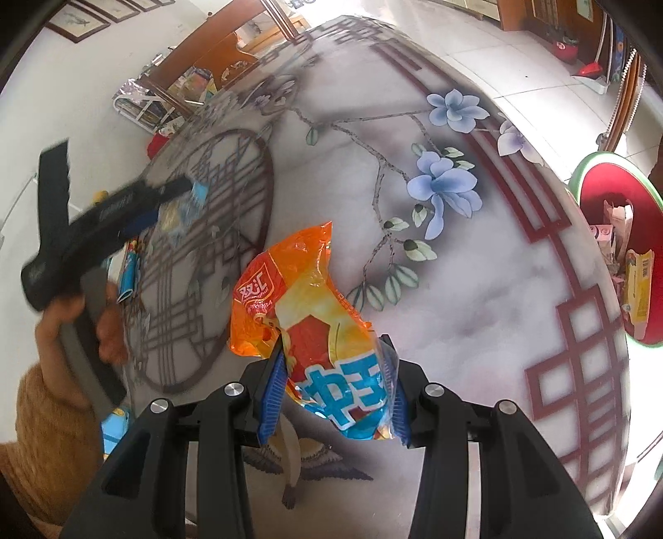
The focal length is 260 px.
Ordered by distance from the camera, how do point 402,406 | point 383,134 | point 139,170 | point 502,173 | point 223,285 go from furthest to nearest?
point 139,170, point 223,285, point 383,134, point 502,173, point 402,406

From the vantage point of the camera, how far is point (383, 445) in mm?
143

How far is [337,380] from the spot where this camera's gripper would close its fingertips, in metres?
0.04

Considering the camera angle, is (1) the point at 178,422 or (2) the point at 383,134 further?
(2) the point at 383,134

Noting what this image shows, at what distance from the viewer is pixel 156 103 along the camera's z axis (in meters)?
0.69

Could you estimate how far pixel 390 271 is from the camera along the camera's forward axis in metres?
0.17

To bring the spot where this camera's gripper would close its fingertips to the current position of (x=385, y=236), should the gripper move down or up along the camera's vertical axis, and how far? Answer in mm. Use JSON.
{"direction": "up", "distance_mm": 68}

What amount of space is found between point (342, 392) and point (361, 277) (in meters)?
0.10

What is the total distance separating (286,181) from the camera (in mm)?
243

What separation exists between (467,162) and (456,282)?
3.80 inches

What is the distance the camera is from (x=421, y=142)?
18.4 centimetres

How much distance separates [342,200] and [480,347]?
0.502ft

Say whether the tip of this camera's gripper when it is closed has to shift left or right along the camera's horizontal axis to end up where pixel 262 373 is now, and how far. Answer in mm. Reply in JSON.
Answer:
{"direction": "left", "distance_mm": 27}

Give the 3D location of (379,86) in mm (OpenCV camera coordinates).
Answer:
(54, -218, 223)

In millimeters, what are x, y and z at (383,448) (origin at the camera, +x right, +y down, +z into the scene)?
(35, 114, 143)

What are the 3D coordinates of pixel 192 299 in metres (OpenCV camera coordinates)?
(-0.165, 0.024, 0.272)

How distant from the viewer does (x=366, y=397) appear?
3.59 inches

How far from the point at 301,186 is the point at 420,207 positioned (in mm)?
117

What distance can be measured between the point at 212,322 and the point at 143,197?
149mm

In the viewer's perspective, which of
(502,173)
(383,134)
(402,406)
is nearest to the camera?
(402,406)

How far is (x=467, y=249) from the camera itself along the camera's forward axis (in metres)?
0.15

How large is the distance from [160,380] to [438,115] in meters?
0.46

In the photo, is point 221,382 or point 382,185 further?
point 221,382

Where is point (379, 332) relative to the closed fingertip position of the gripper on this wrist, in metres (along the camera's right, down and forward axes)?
(0.031, -0.002, 0.037)

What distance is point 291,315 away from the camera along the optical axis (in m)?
0.11

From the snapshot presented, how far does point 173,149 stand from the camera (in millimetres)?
492

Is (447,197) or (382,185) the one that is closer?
(447,197)
